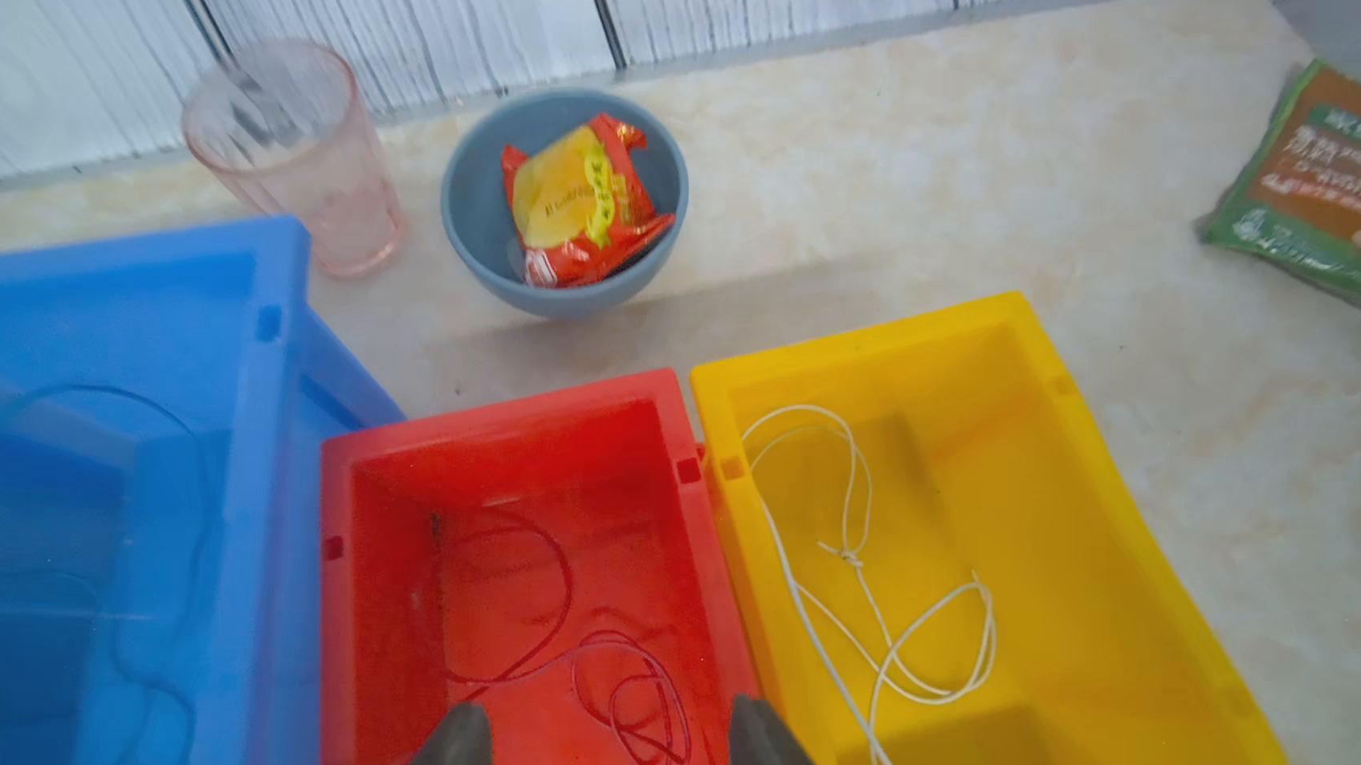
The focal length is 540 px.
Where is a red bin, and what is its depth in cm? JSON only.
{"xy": [528, 578], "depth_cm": 22.7}
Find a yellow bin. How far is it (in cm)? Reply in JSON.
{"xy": [1112, 745], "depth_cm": 17.5}
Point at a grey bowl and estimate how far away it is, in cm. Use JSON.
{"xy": [528, 123], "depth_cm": 27.6}
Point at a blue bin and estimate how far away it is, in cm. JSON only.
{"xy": [100, 400], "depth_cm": 20.2}
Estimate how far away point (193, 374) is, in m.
0.198
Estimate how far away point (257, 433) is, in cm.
13.6
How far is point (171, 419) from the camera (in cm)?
22.5
